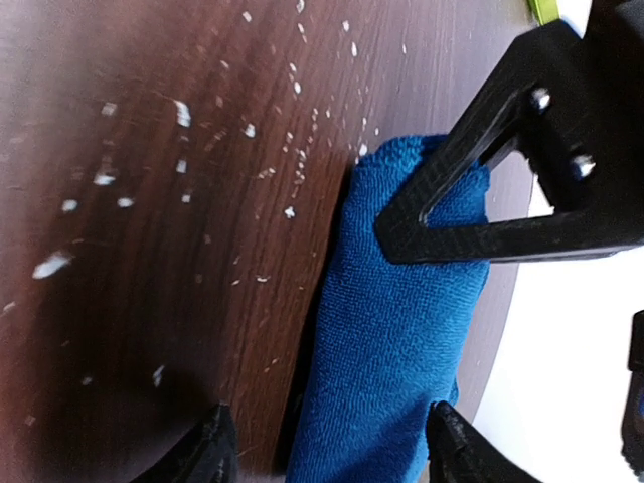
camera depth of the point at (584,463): 15.0 inches
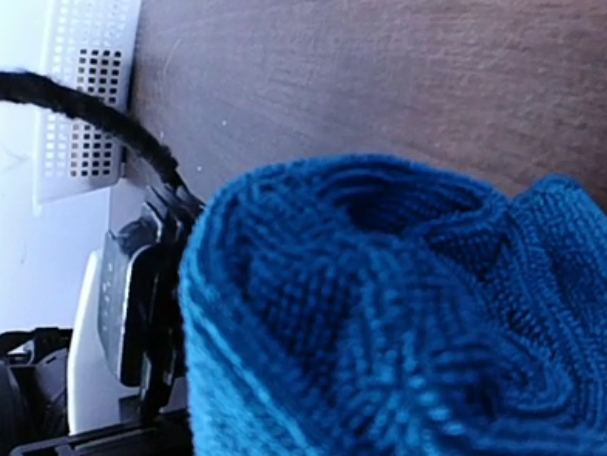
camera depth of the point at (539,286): 2.7 inches
